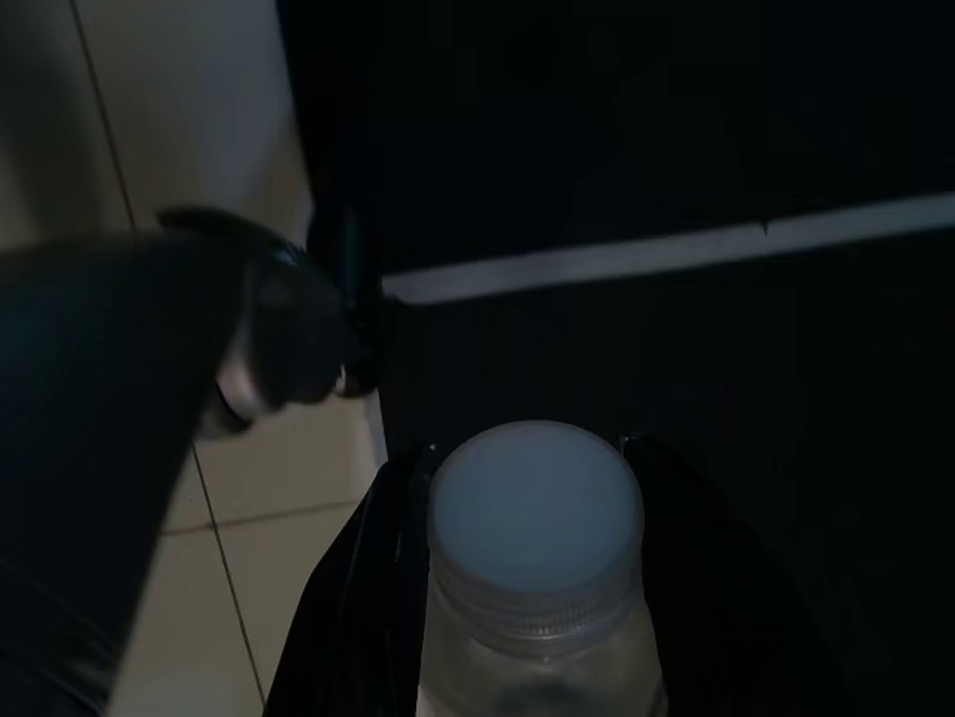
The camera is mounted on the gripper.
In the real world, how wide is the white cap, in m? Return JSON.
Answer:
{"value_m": 0.030}
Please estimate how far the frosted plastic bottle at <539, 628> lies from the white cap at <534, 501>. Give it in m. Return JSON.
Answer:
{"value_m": 0.017}
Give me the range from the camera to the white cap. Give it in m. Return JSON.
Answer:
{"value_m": 0.089}
